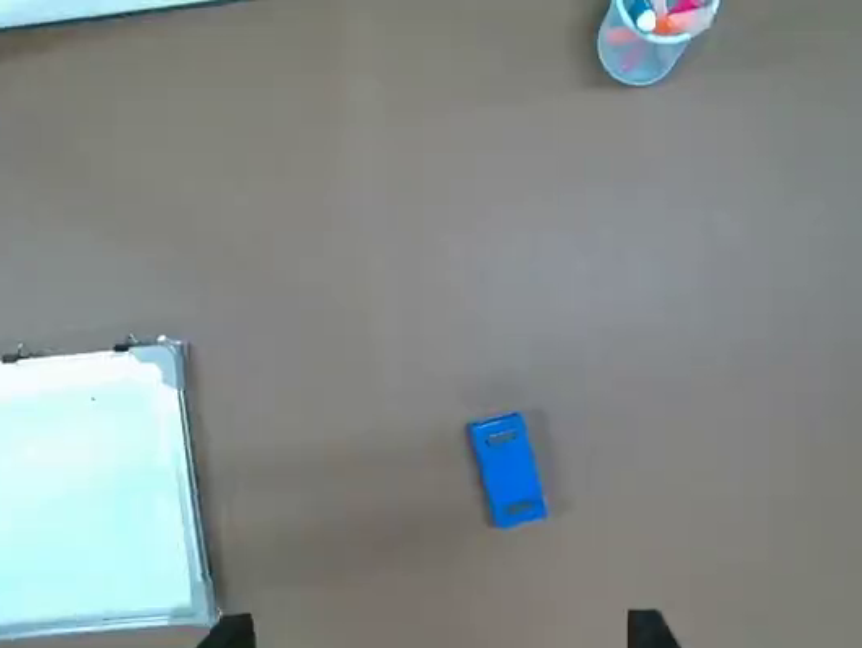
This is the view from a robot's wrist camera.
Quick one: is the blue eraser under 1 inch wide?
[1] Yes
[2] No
2

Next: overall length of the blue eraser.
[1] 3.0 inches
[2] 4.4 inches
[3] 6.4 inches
2

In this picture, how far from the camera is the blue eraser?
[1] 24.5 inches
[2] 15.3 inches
1

